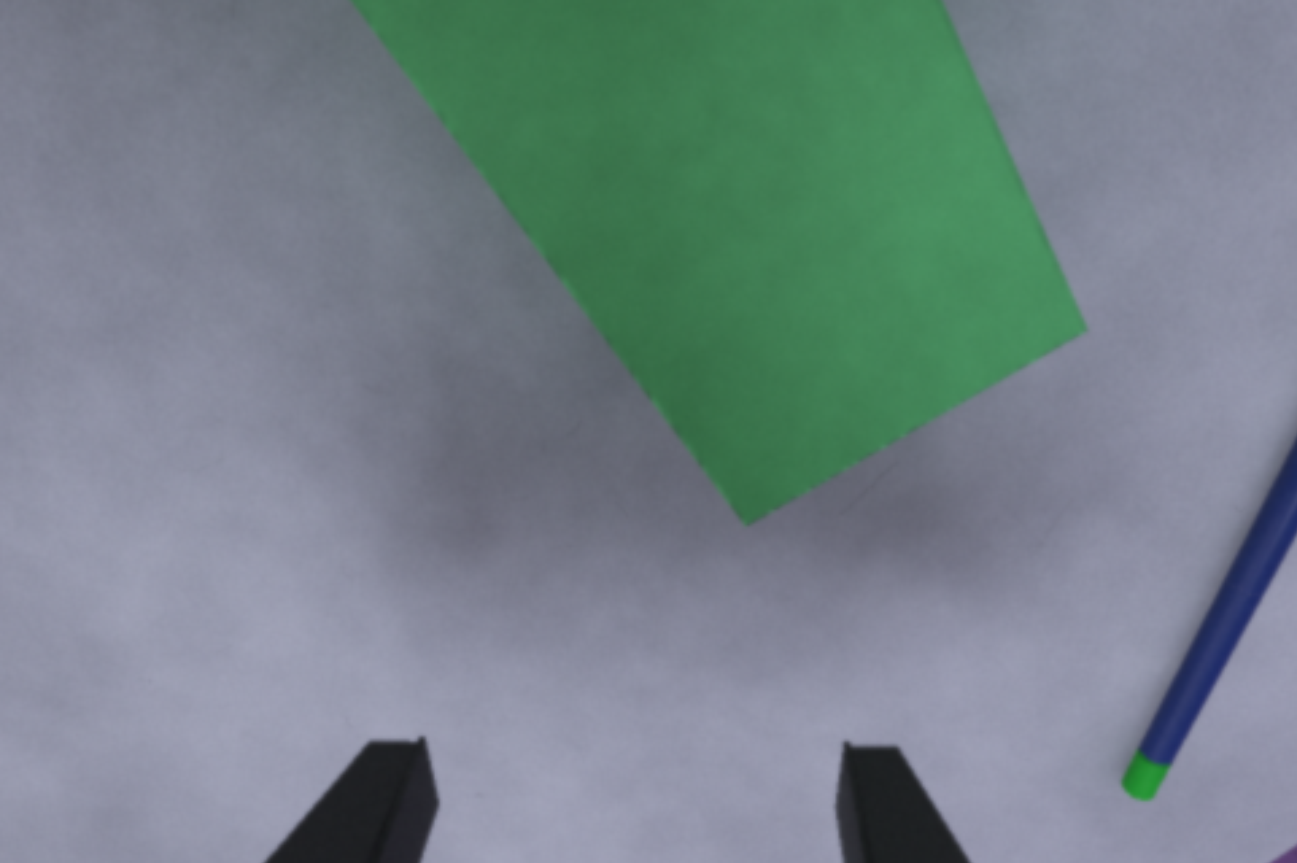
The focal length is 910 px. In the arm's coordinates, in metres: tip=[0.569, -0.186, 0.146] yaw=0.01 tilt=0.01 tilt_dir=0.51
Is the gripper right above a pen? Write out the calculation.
Pen: pixel (1276, 524)
Spot straight below the gripper: (652, 570)
Offset right in the picture ≈ 0.122 m
Offset up in the picture ≈ 0.016 m
Picture right, in the arm's axes = (cos(yaw), sin(yaw)) = (cos(0.01), sin(0.01)) = (1.000, 0.010)
Picture up, in the arm's axes = (-sin(yaw), cos(yaw)) = (-0.010, 1.000)
Move = offset right * picture right + offset up * picture up = 0.122 * (1.000, 0.010) + 0.016 * (-0.010, 1.000) = (0.122, 0.017) m
Goal = tip + move = (0.569, -0.186) + (0.122, 0.017) = (0.691, -0.169) m
Length of the move = sqrt(0.122^2 + 0.017^2) = 0.123 m
Lined up (within 0.02 m)? 0.123 >= 0.02, so no
